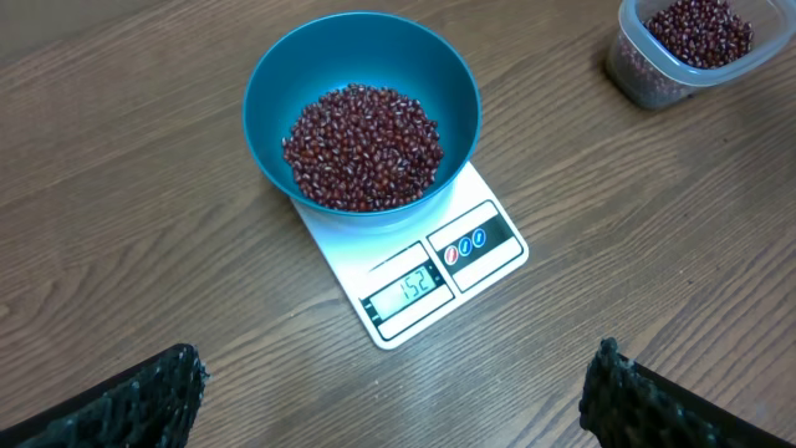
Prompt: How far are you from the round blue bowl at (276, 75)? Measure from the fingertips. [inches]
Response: 10.8

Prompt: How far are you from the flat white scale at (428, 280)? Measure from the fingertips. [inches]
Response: 9.4

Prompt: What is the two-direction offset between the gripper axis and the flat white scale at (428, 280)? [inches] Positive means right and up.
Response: 0.9, -4.5

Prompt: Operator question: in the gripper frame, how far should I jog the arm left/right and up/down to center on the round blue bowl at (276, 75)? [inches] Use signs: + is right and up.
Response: -3.7, 1.6

